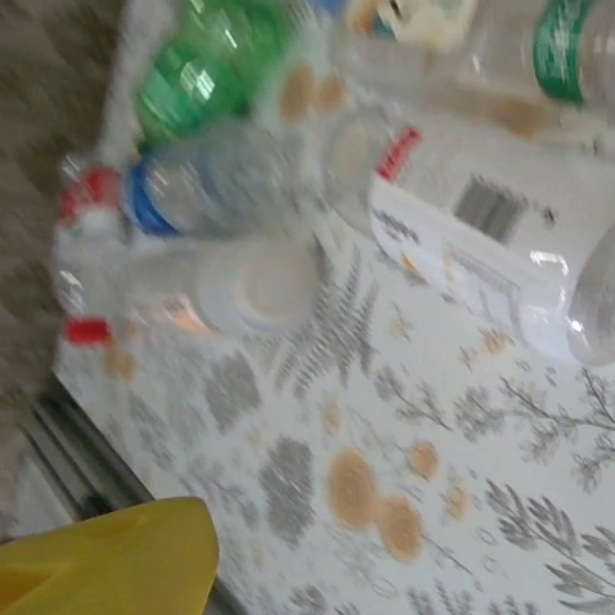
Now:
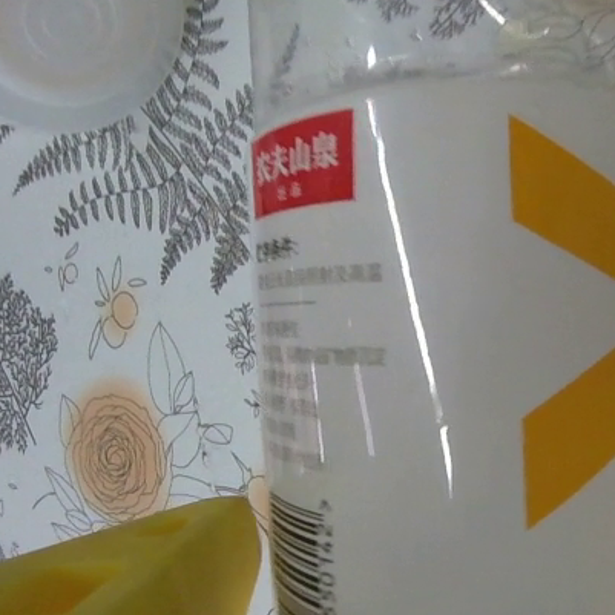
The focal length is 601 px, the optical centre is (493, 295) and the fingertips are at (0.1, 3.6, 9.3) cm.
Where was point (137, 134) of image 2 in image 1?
[314, 330]
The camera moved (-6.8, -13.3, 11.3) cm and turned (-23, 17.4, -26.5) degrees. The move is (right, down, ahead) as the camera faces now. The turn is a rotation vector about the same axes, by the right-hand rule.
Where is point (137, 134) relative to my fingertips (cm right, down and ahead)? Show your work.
In image 1: (314, 330)
Lens distortion: small
Without the rotation = (314, 330) rotated by (23, -17.4, 26.5) degrees = (131, -88)
Shift in y = -88 - 134 = -222 px
Pixels from centre = -88 - 295 = -383 px
Depth = (focal length * move down - pixels from centre * move ahead) / shift = (601 * (-13.3) - (-383) * 11.3) / (-222) = (-7993.3 - (-4327.9)) / (-222) = -3665.4 / (-222) = 16.5 cm
Right of the camera = (x - centre x) * depth / focal length = (137 - 493) * 16.5 / 601 = -9.8 cm
Down from the camera = (y - centre y) * depth / focal length = (134 - 295) * 16.5 / 601 = -4.4 cm
From the fingertips = (right, down, depth) - fingertips = (-9.8, -4.4, 16.5) - (0.1, 3.6, 9.3) = (-9.9, -8.0, 7.2) cm
If I closed now, would that point be between the fingertips? no
